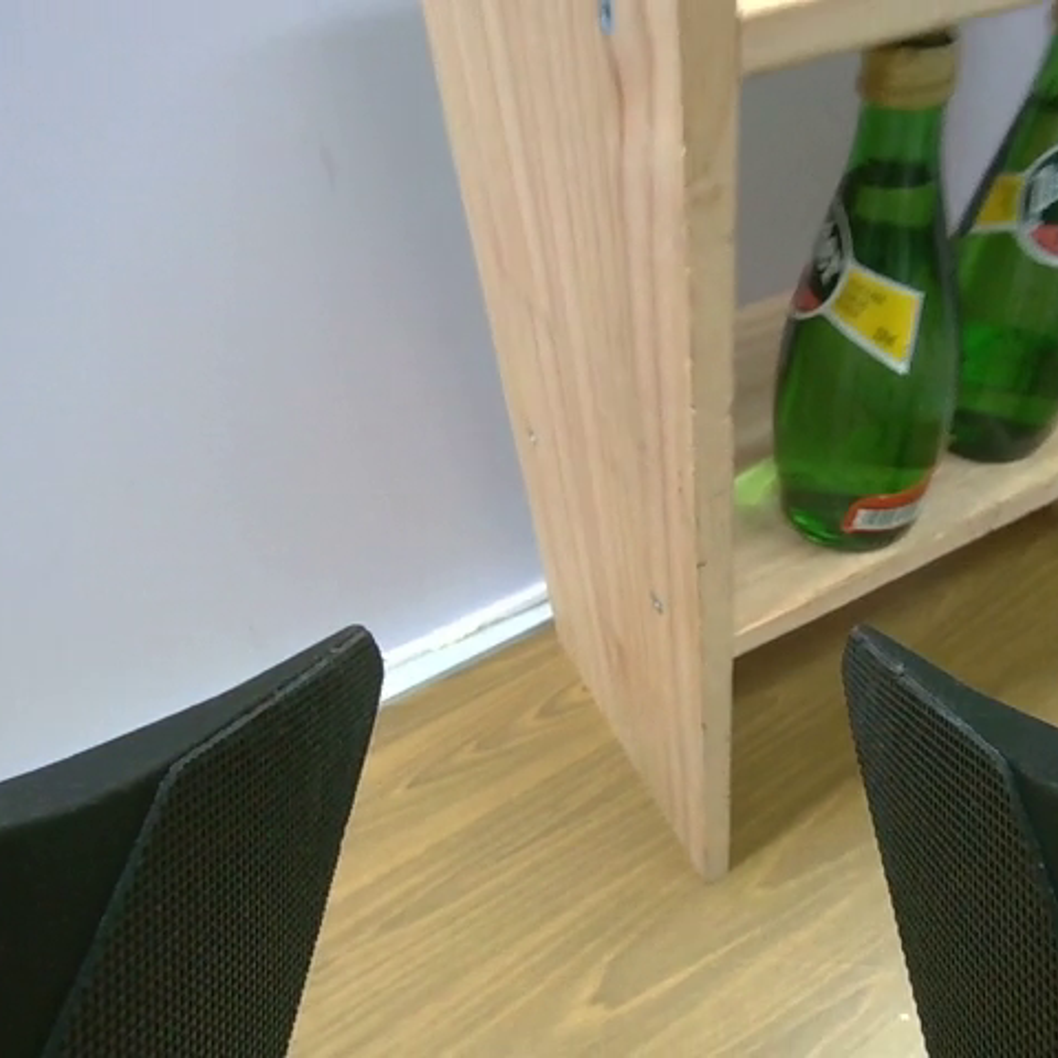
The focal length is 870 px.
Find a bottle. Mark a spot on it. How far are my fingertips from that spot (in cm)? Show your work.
Where the fingertips would meet: at (605, 648), depth ≈ 14.9 cm
Bottle: at (865, 397), depth ≈ 29.8 cm
Ahead = object depth − fingertip depth = 29.8 − 14.9 = 14.9 cm
Right of the fingertips ≈ 8.3 cm
Down from the fingertips ≈ -6.8 cm
Distance = √(ahead² + right² + down²) = √(14.9² + 8.3² + (-6.8)²) = 18.4 cm
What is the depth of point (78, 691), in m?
0.502
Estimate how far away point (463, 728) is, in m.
0.563
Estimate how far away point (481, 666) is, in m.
0.597
